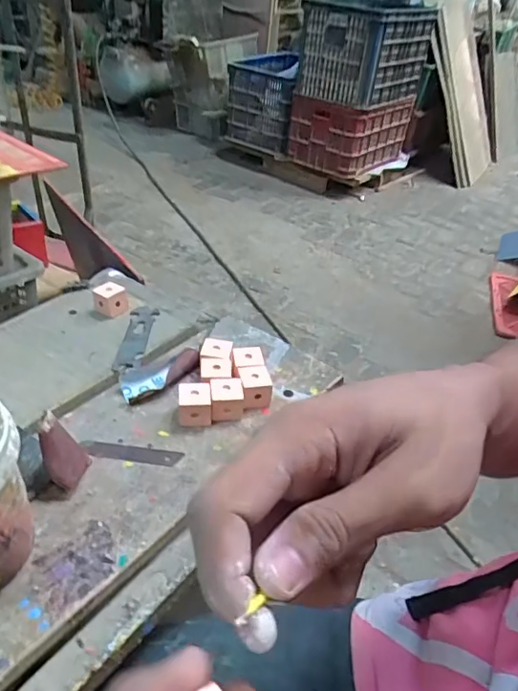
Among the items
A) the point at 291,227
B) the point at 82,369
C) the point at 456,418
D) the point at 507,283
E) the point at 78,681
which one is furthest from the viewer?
the point at 291,227

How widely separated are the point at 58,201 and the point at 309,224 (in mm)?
1851

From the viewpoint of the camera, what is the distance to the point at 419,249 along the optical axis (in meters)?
2.570

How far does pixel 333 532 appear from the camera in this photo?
6.33 inches

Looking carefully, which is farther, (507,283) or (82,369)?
(507,283)

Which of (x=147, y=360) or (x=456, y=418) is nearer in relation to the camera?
(x=456, y=418)

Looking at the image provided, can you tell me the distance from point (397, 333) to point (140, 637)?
65.62 inches

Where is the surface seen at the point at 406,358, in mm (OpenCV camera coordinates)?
(506, 48, 1837)

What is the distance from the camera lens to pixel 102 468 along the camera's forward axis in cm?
47.8

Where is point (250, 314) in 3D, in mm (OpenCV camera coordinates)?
(-29, -106, 1919)

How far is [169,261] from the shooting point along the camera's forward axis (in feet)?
7.056

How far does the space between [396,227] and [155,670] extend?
281.2 cm

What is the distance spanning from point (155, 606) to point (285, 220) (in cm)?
247.0

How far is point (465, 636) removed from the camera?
367 millimetres

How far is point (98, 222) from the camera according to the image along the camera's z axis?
7.589 feet

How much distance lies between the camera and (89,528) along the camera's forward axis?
0.431 m

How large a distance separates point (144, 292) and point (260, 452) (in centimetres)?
61.5

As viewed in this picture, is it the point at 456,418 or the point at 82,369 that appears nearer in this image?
the point at 456,418

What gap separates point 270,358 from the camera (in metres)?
0.625

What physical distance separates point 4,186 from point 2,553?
1.924 ft

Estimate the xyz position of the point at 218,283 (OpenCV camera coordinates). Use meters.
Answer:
(-0.155, -0.234, 2.065)

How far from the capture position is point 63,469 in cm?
44.6

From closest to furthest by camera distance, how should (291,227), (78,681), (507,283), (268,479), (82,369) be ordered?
(268,479), (78,681), (82,369), (507,283), (291,227)
